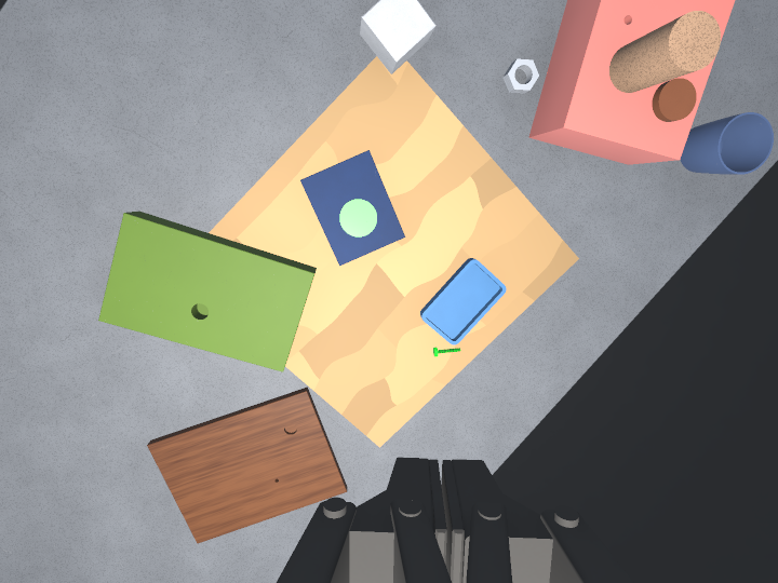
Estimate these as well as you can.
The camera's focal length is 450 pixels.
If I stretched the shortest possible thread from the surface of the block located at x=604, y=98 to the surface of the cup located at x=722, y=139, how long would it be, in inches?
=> 1.7 in
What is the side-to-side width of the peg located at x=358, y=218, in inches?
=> 1.4 in
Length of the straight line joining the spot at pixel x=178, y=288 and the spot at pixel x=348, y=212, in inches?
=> 6.5 in
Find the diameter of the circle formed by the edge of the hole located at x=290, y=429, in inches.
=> 0.5 in
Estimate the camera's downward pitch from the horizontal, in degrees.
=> 76 deg
